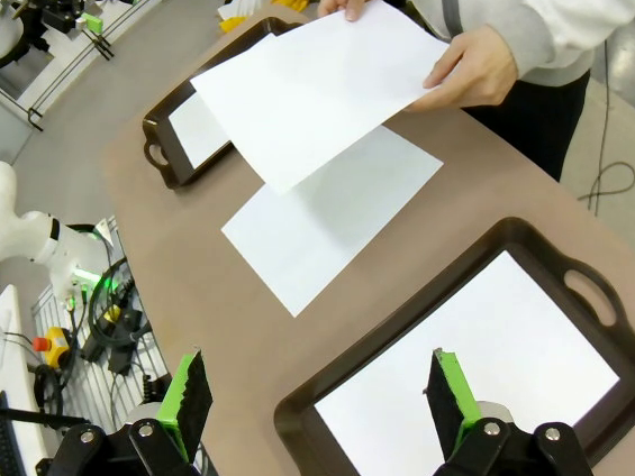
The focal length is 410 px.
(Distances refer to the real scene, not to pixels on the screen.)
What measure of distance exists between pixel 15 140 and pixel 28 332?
400.2 centimetres

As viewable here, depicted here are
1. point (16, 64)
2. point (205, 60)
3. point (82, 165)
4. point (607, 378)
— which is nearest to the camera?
point (607, 378)

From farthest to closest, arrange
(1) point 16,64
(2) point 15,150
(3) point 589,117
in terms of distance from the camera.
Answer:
(2) point 15,150, (1) point 16,64, (3) point 589,117

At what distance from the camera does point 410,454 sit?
0.402m

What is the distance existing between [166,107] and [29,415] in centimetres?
71.4

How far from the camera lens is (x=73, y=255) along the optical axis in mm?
845

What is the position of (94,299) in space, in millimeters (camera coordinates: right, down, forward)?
(-535, 146, 864)

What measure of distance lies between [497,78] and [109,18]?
4.502 meters

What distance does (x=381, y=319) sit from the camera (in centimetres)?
48.9

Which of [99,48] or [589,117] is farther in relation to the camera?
[99,48]

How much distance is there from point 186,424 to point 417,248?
1.412 ft

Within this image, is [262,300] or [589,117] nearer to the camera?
[262,300]

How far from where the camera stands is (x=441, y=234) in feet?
1.648

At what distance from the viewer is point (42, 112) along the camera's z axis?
12.243ft

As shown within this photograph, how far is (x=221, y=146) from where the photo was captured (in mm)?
694

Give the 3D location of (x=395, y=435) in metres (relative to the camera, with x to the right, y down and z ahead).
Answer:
(0.089, 0.225, 0.418)

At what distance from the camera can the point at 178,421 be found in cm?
10.9

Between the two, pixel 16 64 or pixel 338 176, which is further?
pixel 16 64

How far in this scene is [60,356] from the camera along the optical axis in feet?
2.754

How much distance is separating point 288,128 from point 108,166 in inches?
26.23

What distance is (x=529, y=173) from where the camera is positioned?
48.5 centimetres

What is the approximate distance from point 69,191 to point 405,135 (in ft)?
9.636

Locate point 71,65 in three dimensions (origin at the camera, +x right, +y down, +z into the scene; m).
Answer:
(-2.722, -1.919, 3.605)
